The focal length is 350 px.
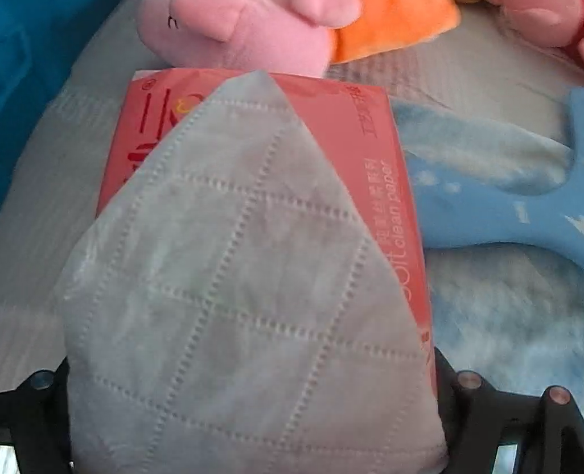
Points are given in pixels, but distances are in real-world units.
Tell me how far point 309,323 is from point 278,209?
2.5cm

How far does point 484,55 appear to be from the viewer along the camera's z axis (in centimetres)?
27.0

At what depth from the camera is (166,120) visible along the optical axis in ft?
0.316

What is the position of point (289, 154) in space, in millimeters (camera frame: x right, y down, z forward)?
(0, -19, 79)

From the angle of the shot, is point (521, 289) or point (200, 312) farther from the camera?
point (521, 289)

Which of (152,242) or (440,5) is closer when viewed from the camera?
(152,242)

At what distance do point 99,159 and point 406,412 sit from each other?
216 mm

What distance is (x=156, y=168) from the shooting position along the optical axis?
0.245 ft

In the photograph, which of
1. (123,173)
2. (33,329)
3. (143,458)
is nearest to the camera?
(143,458)

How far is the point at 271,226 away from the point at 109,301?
3.9cm

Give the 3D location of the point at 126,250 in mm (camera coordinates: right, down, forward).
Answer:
(-35, 3, 69)

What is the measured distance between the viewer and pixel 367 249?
7.6 cm

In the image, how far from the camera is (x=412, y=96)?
0.233 m

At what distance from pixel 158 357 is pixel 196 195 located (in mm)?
36

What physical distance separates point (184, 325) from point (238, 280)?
1.4 centimetres

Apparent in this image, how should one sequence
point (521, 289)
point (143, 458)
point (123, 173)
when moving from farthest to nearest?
point (521, 289) > point (123, 173) > point (143, 458)

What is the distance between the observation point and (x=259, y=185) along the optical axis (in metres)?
0.077

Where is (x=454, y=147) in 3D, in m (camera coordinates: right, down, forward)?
(0.095, -0.050, 0.182)

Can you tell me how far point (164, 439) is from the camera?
0.060 metres

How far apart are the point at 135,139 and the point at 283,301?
64mm

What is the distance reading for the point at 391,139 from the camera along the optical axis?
0.105 metres

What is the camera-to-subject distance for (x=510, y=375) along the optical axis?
160mm

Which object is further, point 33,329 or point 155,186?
point 33,329
